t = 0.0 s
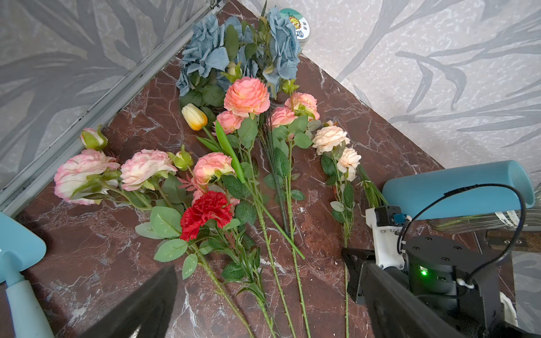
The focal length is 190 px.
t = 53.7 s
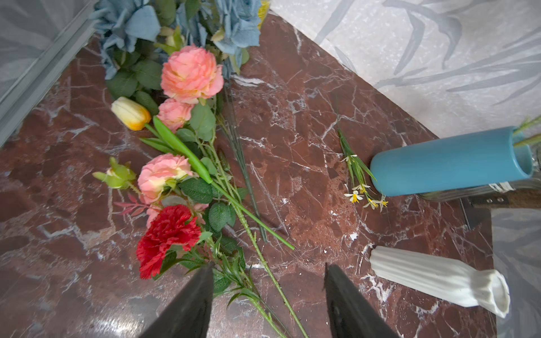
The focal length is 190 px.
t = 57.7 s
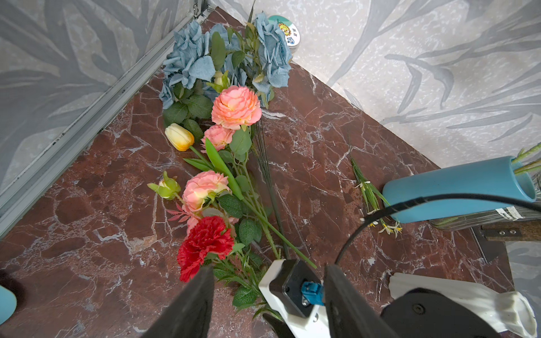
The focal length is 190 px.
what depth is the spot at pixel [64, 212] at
25 centimetres, roughly.

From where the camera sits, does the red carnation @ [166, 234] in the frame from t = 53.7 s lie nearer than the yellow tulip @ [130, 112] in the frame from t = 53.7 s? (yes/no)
yes

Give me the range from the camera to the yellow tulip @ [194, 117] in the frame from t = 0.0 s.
Estimated at 32 centimetres.

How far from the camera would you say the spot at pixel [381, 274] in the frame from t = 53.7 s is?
Depth: 39 centimetres.

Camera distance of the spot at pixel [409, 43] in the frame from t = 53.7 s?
About 42 centimetres.

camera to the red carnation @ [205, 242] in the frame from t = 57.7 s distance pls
Roughly 22 centimetres from the viewpoint.

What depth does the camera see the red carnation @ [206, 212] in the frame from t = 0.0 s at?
Around 24 centimetres.

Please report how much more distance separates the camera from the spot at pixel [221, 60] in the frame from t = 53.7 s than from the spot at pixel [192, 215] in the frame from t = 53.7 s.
6 centimetres farther.

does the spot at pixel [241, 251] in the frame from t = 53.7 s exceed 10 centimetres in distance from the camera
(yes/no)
yes

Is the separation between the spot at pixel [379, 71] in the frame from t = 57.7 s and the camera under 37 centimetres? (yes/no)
no

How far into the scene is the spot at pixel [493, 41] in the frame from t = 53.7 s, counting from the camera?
The spot at pixel [493, 41] in the frame from t = 53.7 s sits about 37 centimetres away.

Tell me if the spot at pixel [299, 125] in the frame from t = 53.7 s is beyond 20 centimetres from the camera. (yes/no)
yes

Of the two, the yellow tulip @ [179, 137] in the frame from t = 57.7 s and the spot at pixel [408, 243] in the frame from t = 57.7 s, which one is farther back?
The spot at pixel [408, 243] in the frame from t = 57.7 s, I'd say.

